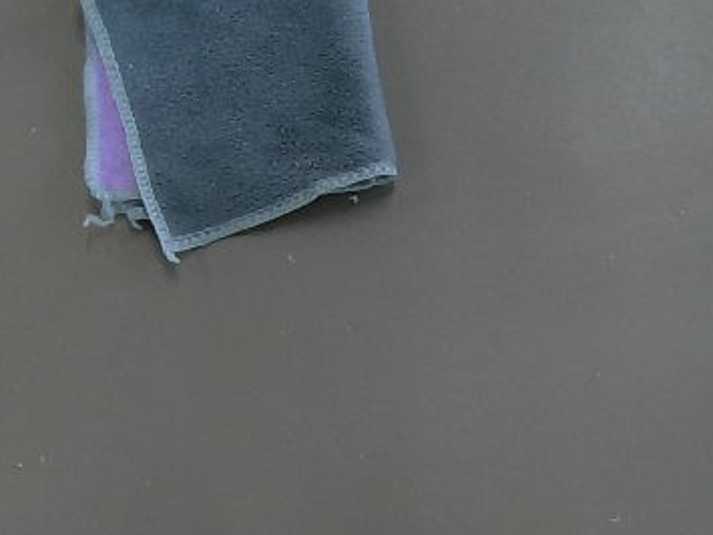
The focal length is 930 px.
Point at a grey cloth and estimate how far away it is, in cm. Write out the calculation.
Pixel: (231, 39)
Edge pixels: (118, 111), (373, 45)
Span in pixels = sqrt((373 - 118)^2 + (111 - 45)^2) = 263 px
True span ≈ 11.2 cm
Depth = focal length * true span / span in pixels = 930 * 11.2 / 263 = 39.6 cm
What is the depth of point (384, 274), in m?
0.393
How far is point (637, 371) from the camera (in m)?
0.382
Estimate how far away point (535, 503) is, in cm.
37.8
